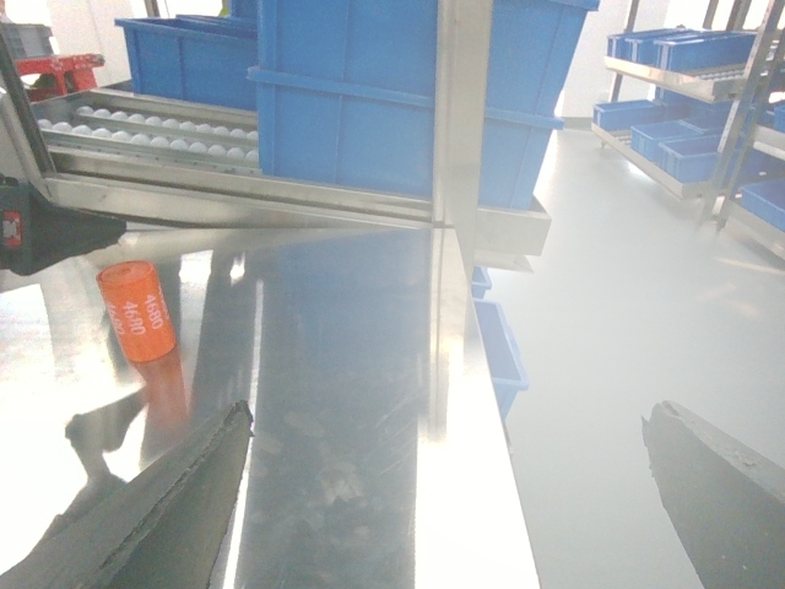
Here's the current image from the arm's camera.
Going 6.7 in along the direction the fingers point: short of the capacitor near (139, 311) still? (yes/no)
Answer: yes
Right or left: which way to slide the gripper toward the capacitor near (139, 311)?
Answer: left
